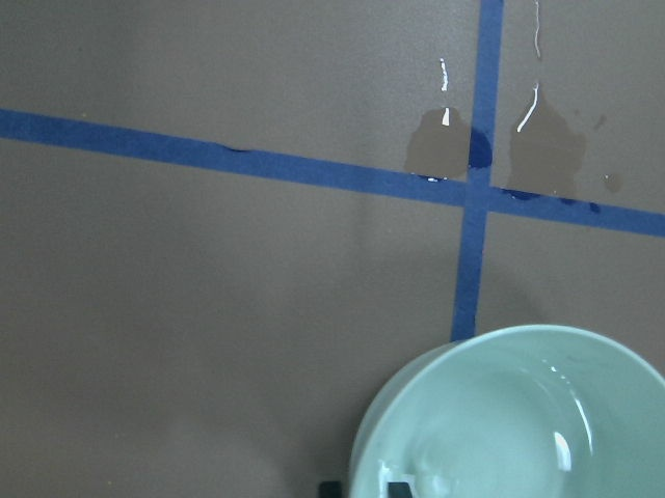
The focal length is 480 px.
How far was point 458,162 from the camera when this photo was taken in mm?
190

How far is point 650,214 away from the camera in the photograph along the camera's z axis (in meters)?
0.202

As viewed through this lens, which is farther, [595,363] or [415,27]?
[415,27]

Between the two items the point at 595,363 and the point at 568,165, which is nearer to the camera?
the point at 595,363

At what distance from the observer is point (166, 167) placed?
172mm

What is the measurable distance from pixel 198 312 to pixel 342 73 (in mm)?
104

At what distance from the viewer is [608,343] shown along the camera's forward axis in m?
0.159

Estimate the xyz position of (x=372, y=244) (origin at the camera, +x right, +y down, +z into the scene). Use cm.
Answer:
(1.5, -0.3, 18.3)

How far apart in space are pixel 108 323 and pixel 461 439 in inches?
5.31

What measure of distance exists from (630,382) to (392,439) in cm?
8.5

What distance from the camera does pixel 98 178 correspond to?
0.553 ft

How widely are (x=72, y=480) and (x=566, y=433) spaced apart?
0.180 meters

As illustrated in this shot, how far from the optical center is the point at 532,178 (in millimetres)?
194

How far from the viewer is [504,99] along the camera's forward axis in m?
0.194

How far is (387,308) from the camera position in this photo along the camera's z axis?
18.3 cm

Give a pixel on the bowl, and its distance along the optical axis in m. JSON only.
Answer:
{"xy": [499, 425], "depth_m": 0.182}

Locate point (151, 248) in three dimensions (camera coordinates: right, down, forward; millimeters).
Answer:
(-64, -1, 171)
